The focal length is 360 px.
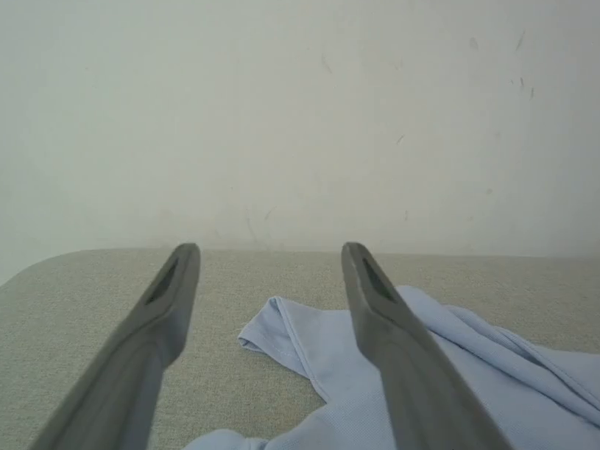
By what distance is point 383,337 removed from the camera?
3.10 inches

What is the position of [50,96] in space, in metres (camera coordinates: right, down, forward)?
(-0.386, -0.198, 0.525)

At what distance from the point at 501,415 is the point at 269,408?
0.146m

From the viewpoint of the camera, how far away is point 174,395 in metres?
0.263

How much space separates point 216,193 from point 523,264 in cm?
45.2

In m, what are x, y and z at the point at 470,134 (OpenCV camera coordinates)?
(0.257, -0.137, 0.550)

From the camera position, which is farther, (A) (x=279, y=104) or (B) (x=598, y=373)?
(A) (x=279, y=104)

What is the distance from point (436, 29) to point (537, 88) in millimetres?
173

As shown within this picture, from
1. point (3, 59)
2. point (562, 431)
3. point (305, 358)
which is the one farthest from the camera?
point (3, 59)

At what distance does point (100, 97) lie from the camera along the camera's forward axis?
527mm

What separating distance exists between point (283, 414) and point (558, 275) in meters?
0.366

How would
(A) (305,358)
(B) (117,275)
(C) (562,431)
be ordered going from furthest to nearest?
(B) (117,275) → (A) (305,358) → (C) (562,431)

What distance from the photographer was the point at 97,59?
503 mm

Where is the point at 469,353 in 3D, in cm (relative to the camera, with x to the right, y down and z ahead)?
(12.3, 9.4, 27.5)

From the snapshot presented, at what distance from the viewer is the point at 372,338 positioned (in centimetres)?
8.3

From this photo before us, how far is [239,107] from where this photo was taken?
534 millimetres

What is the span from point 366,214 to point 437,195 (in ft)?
0.387

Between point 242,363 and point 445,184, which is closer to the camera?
point 242,363

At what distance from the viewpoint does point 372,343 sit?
0.272 ft

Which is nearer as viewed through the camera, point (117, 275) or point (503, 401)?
point (503, 401)

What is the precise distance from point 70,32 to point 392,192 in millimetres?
544

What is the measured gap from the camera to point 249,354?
299 mm

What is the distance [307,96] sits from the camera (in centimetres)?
52.6
